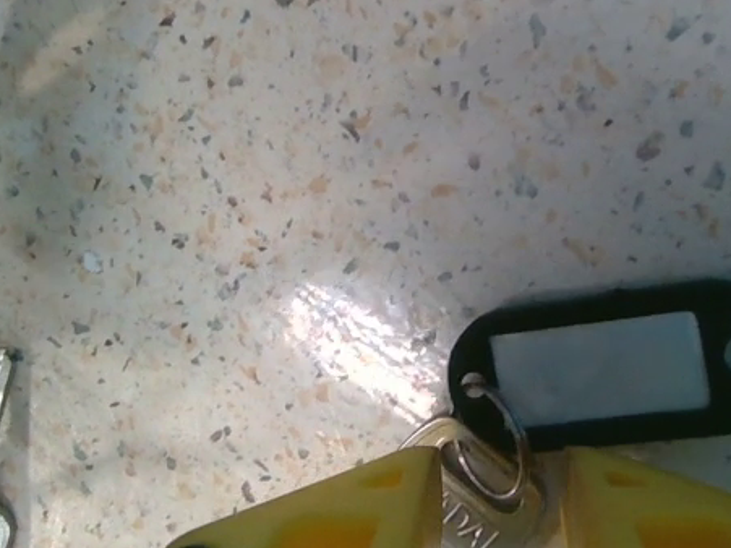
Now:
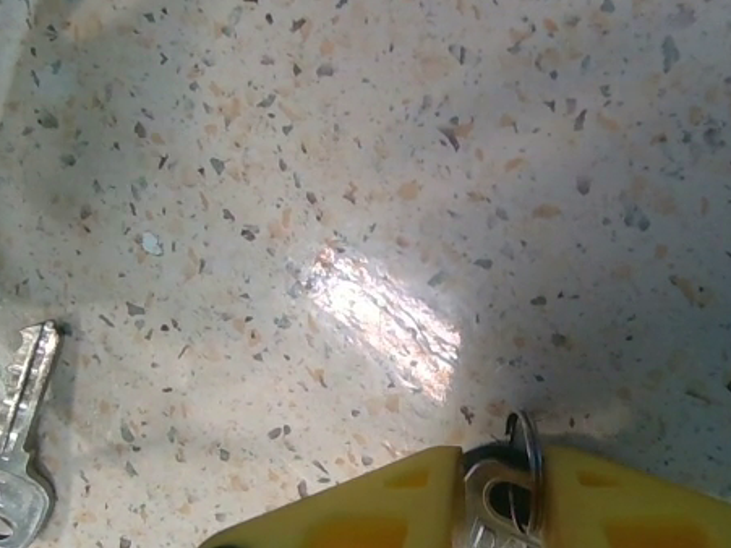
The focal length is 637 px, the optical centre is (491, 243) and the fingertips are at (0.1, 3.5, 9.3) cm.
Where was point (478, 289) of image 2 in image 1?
[390, 271]
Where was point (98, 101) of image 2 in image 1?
[36, 132]
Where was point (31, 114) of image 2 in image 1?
out of view
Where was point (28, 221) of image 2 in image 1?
out of view
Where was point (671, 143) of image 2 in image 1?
[548, 112]
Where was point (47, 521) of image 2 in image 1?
out of view
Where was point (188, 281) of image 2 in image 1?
[127, 294]
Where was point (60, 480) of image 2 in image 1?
[19, 508]
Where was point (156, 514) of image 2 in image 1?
[111, 532]
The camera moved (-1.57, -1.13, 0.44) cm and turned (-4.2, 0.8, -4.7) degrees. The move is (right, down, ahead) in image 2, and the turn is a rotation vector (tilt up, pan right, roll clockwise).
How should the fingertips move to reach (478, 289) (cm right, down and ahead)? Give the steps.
In image 1: (390, 271)
Lens distortion: small
Without the rotation = (390, 271) rotated by (4.2, -0.8, 4.7) degrees = (381, 216)
Disparity in x = 381 - 478 = -97 px
Pixels from centre = 381 - 491 = -110 px
Depth = (focal length × move right - pixels from centre × move ahead) / disparity = (637 × (-1.57) - (-110) × 0.44) / (-97) = (-1000.09 - (-48.4)) / (-97) = -951.69 / (-97) = 9.8 cm
Right of the camera = (x - centre x) × depth / focal length = (478 - 491) × 9.8 / 637 = -0.2 cm
Down from the camera = (y - centre y) × depth / focal length = (289 - 243) × 9.8 / 637 = 0.7 cm
From the fingertips = (right, down, depth) - fingertips = (-0.2, 0.7, 9.8) - (0.1, 3.5, 9.3) = (-0.3, -2.8, 0.5) cm
Would closing now pinch that exact spot? no
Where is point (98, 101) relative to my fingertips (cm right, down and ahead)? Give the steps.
In image 1: (36, 132)
Lens distortion: small
Without the rotation = (36, 132) rotated by (4.2, -0.8, 4.7) degrees = (27, 43)
Disparity in x = 27 - 98 = -71 px
Pixels from centre = 27 - 491 = -464 px
Depth = (focal length × move right - pixels from centre × move ahead) / disparity = (637 × (-1.57) - (-464) × 0.44) / (-71) = (-1000.09 - (-204.16)) / (-71) = -795.93 / (-71) = 11.2 cm
Right of the camera = (x - centre x) × depth / focal length = (98 - 491) × 11.2 / 637 = -6.9 cm
Down from the camera = (y - centre y) × depth / focal length = (101 - 243) × 11.2 / 637 = -2.5 cm
From the fingertips = (right, down, depth) - fingertips = (-6.9, -2.5, 11.2) - (0.1, 3.5, 9.3) = (-7.0, -6.0, 1.9) cm
Would closing now pinch that exact spot? no
